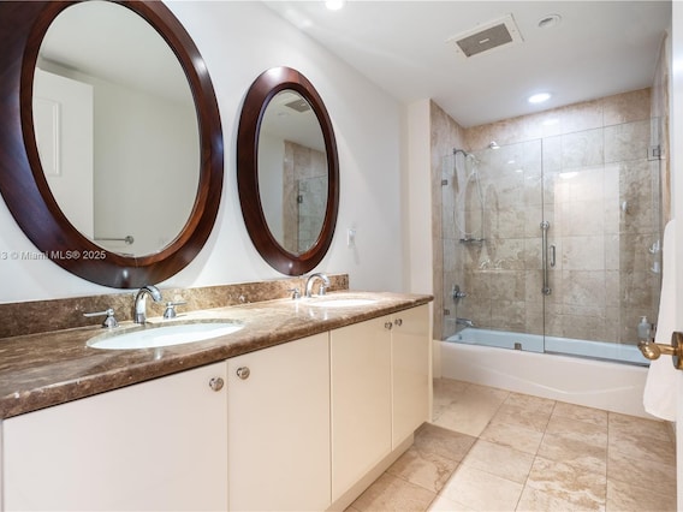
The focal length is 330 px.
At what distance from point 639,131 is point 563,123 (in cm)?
58

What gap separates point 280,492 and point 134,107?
4.70 ft

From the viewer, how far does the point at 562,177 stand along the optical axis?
301 cm

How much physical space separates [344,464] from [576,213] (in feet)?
9.66

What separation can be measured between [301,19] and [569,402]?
10.1 feet

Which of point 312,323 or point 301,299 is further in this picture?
point 301,299

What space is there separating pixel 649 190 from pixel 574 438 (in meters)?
2.04

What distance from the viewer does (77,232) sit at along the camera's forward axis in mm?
1058

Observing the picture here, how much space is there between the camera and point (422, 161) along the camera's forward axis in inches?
116

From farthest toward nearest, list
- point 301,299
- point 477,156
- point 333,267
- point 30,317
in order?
point 477,156, point 333,267, point 301,299, point 30,317

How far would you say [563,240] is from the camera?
3054 mm

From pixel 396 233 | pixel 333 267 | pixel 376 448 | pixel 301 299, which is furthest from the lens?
pixel 396 233

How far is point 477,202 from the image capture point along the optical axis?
3.38 m

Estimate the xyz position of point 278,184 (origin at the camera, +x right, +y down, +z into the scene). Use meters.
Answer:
(-0.34, -0.39, 1.78)

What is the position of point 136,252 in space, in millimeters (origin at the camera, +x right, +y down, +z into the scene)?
(-752, -11, 1203)

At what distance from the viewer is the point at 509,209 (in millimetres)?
3258

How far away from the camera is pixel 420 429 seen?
2054 mm

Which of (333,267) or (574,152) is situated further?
(574,152)

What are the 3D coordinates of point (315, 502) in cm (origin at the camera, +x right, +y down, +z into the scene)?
(-9, 86, 114)

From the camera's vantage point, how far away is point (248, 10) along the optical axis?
1.65 metres

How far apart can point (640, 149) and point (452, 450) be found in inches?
108

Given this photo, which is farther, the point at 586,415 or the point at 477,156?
the point at 477,156

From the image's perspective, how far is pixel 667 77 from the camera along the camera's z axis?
6.42ft
